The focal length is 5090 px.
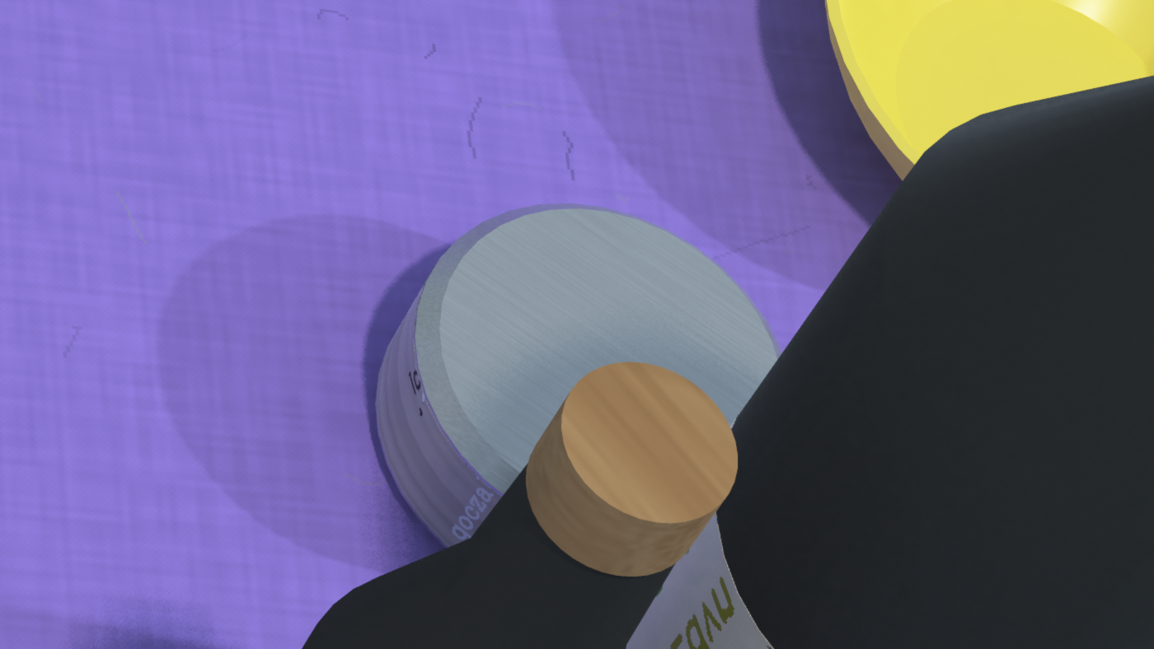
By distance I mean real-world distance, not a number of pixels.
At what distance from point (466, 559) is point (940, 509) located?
79 millimetres

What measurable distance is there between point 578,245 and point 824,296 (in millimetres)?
206

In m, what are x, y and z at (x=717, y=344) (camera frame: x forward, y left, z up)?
(1.079, -0.030, -0.004)

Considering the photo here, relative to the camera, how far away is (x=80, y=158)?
1092 mm

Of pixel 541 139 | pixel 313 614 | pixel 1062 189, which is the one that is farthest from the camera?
pixel 541 139

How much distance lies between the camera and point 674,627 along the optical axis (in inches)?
36.09

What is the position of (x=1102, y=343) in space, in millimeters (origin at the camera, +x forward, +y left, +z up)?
(817, -84, -3)

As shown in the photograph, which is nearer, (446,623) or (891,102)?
(446,623)

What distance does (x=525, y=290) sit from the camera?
42.11 inches

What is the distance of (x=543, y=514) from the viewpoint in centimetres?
81.2

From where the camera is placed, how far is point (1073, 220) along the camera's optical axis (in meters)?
0.818

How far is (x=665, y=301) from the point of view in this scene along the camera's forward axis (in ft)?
3.546

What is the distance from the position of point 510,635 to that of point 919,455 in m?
0.074

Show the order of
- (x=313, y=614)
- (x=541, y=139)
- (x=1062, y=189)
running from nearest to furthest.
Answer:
(x=1062, y=189)
(x=313, y=614)
(x=541, y=139)

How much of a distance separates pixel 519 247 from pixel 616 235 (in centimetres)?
2.4

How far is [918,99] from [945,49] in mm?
18

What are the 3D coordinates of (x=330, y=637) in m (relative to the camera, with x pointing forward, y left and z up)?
(0.871, 0.042, -0.054)

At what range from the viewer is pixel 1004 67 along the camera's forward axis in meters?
1.195

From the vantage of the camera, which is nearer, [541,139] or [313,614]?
[313,614]

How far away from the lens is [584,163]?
1.140 meters

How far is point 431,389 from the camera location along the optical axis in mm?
1051

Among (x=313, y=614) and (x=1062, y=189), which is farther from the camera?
(x=313, y=614)

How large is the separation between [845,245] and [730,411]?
95 millimetres
